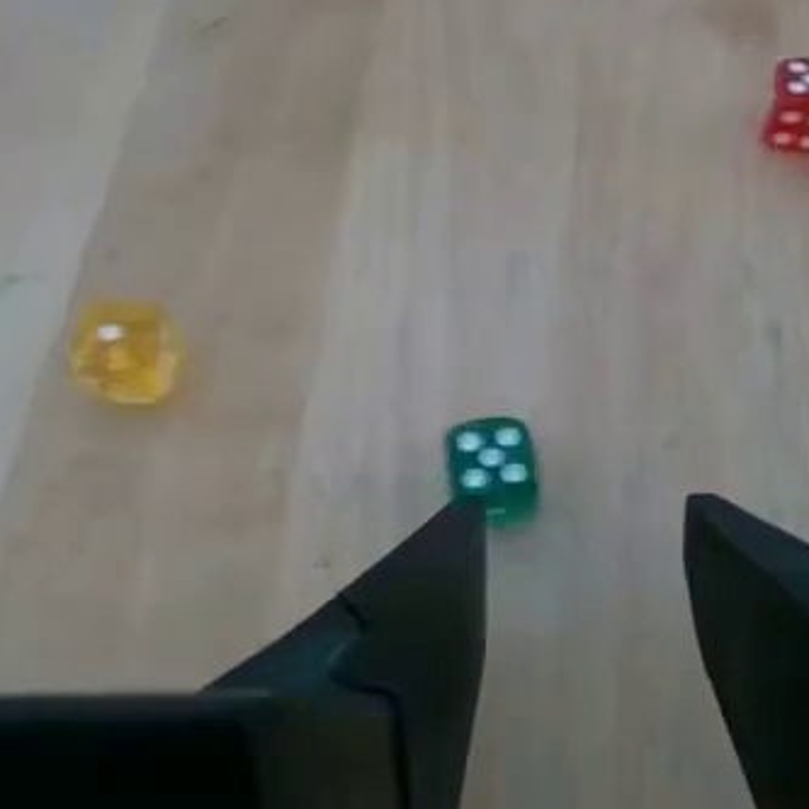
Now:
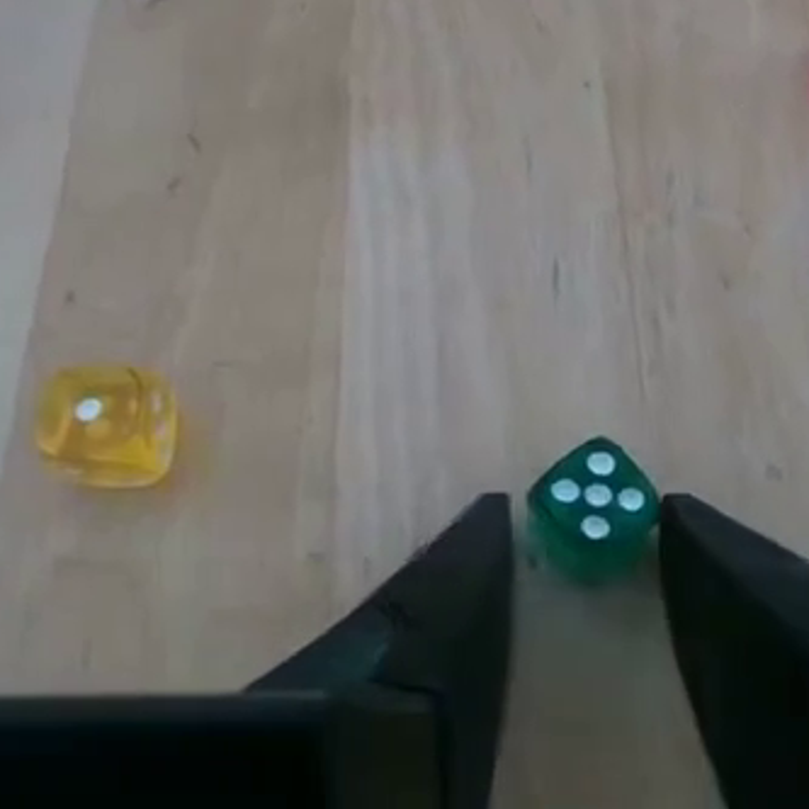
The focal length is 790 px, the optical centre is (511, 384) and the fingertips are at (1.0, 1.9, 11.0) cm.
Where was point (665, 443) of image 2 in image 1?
[583, 414]
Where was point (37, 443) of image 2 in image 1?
[69, 360]
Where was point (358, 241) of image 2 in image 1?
[351, 231]
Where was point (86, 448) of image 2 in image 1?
[105, 367]
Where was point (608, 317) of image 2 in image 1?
[554, 309]
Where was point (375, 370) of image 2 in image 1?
[351, 334]
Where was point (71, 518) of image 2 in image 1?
[86, 422]
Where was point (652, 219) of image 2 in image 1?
[603, 233]
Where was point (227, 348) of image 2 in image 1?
[229, 304]
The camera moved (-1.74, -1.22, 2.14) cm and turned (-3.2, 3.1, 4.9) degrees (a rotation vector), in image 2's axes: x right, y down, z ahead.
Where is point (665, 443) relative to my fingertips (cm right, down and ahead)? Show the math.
Match in image 1: (583, 414)
Lens distortion: small
With the camera's turn undone = (583, 414) rotated by (3.2, -3.1, -4.9) degrees = (540, 365)
Parallax in x = 540 − 665 = -125 px
Pixels from centre = 540 − 511 = 29 px
Depth = (focal length × move right − pixels from centre × move ahead) / parallax = (790 × (-1.74) − 29 × 2.14) / (-125) = (-1374.6 − 62.06) / (-125) = -1436.66 / (-125) = 11.5 cm
Right of the camera = (x − centre x) × depth / focal length = (665 − 511) × 11.5 / 790 = 2.2 cm
Down from the camera = (y − centre y) × depth / focal length = (443 − 384) × 11.5 / 790 = 0.9 cm
Offset = (right, down, depth) − fingertips = (2.2, 0.9, 11.5) − (1.0, 1.9, 11.0) = (1.2, -1.0, 0.5) cm
Would the fingertips close on that exact spot? maybe
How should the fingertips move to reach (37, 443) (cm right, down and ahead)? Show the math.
Match in image 1: (69, 360)
Lens distortion: small
With the camera's turn undone = (69, 360) rotated by (3.2, -3.1, -4.9) degrees = (8, 355)
Parallax in y = 355 − 443 = -88 px
Pixels from centre = 355 − 384 = -29 px
Depth = (focal length × move down − pixels from centre × move ahead) / parallax = (790 × (-1.22) − (-29) × 2.14) / (-88) = (-963.8 − (-62.06)) / (-88) = -901.74 / (-88) = 10.2 cm
Right of the camera = (x − centre x) × depth / focal length = (37 − 511) × 10.2 / 790 = -6.1 cm
Down from the camera = (y − centre y) × depth / focal length = (443 − 384) × 10.2 / 790 = 0.8 cm
Offset = (right, down, depth) − fingertips = (-6.1, 0.8, 10.2) − (1.0, 1.9, 11.0) = (-7.1, -1.1, -0.8) cm
Would the fingertips close on that exact spot? no
